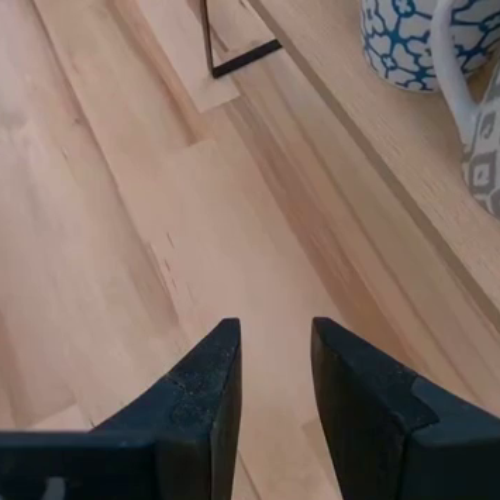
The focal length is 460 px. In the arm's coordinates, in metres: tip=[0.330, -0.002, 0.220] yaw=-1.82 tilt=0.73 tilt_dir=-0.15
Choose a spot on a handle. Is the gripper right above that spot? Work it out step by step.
Handle: pixel (464, 107)
Spot straight below the gripper: (280, 399)
Gap right in the picture ≈ 0.078 m
Gap up in the picture ≈ 0.103 m
Picture right, in the arm's axes = (cos(yaw), sin(yaw)) = (cos(-1.82), sin(-1.82)) = (-0.247, -0.969)
Picture up, in the arm's axes = (-sin(yaw), cos(yaw)) = (0.969, -0.247)
Move = gap right · picture right + gap up · picture up = 0.078 · (-0.247, -0.969) + 0.103 · (0.969, -0.247) = (0.081, -0.101) m
Target = tip + move = (0.330, -0.002) + (0.081, -0.101) = (0.411, -0.103) m
Length of the move = √(0.081² + (-0.101)²) = 0.129 m
Lined up (within 0.02 m)? 0.129 ≥ 0.02, so no
